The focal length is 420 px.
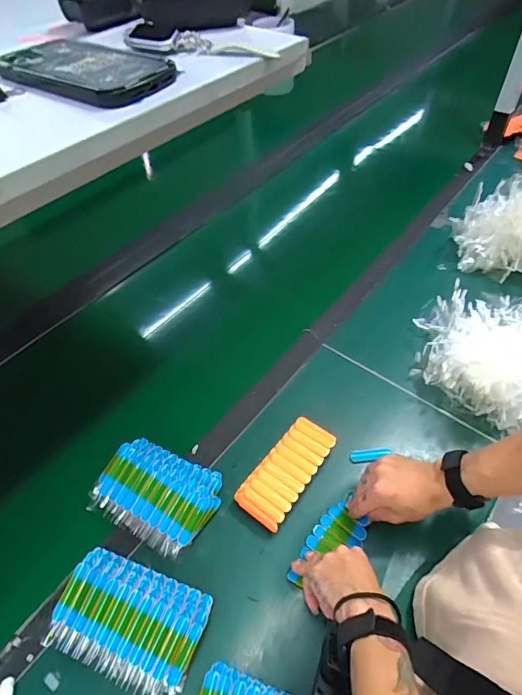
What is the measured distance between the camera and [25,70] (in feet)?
1.155

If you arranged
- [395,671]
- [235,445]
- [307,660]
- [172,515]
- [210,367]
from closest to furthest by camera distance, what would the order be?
[395,671]
[307,660]
[172,515]
[235,445]
[210,367]

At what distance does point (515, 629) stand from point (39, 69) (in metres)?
0.601

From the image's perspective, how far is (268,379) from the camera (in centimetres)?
72.7

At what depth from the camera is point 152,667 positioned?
0.452 meters

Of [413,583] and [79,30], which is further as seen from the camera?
[413,583]

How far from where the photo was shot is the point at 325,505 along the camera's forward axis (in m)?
0.591

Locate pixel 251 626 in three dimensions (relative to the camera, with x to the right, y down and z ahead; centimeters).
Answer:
(-1.1, 33.6, 49.9)

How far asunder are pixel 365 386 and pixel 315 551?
28.4 centimetres

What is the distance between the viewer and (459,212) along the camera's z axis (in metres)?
1.065

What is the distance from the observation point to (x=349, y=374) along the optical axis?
2.389 feet

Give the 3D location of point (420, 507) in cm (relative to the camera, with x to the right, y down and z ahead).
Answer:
(18.7, 18.8, 48.9)

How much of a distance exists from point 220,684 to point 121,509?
240mm

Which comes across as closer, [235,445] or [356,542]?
[356,542]

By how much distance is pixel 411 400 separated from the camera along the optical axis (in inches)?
27.21

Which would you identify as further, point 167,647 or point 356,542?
point 356,542

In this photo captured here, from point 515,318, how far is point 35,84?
2.243 feet

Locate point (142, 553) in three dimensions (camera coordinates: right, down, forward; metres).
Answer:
(-0.153, 0.268, 0.541)

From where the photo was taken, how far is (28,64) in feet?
1.175

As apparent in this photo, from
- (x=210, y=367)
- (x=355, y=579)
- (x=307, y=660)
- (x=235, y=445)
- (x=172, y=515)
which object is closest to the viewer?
(x=355, y=579)

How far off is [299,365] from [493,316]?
331 millimetres

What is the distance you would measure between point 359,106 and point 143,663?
2.142 m

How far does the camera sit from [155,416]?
4.418 feet
